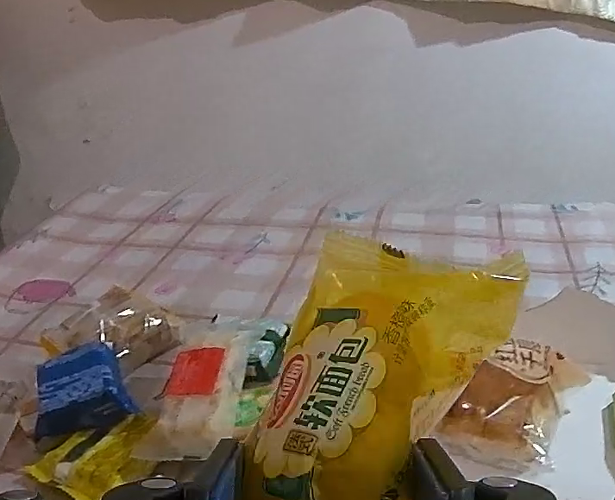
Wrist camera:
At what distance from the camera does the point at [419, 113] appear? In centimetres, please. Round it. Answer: Roughly 113 centimetres.
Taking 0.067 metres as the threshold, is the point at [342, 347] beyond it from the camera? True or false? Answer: True.
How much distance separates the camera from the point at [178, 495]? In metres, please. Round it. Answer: Roughly 0.09 metres.
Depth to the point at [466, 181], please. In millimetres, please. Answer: Roughly 1166 millimetres.
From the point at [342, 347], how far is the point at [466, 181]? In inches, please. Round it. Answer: Roughly 43 inches.
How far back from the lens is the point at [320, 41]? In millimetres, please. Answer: Roughly 1112 millimetres.
